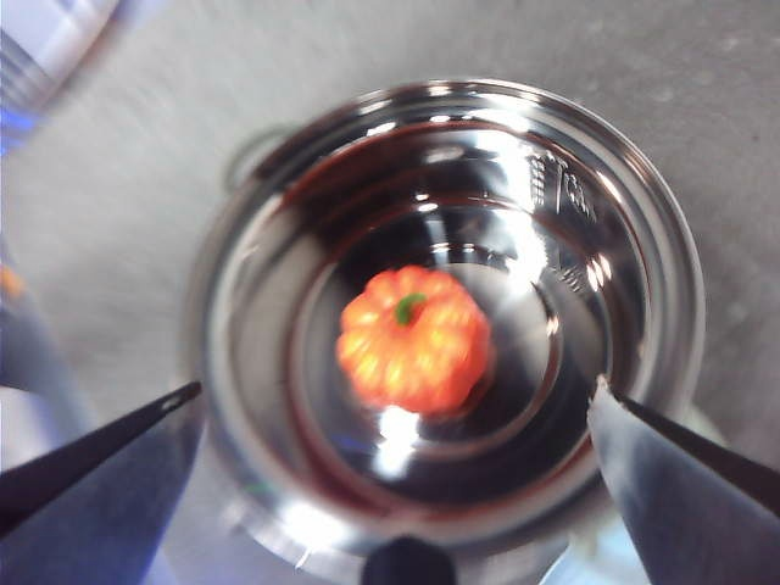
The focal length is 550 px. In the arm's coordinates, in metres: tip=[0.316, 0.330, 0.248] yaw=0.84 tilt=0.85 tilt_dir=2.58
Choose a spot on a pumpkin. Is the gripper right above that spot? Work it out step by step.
Pumpkin: at (412, 346)
Going straight down, the gripper lands at: (463, 499)
Gap right in the picture ≈ -0.015 m
Gap up in the picture ≈ 0.058 m
Picture right, in the arm's axes = (cos(yaw), sin(yaw)) = (cos(0.84), sin(0.84)) = (0.667, 0.745)
Picture up, in the arm's axes = (-sin(yaw), cos(yaw)) = (-0.745, 0.667)
Move = gap right × picture right + gap up × picture up = -0.015 × (0.667, 0.745) + 0.058 × (-0.745, 0.667) = (-0.053, 0.028) m
Goal = tip + move = (0.316, 0.330) + (-0.053, 0.028) = (0.263, 0.358) m
Distance to move = √((-0.053)² + 0.028²) = 0.060 m
Lined up (within 0.02 m)? 0.060 ≥ 0.02, so no
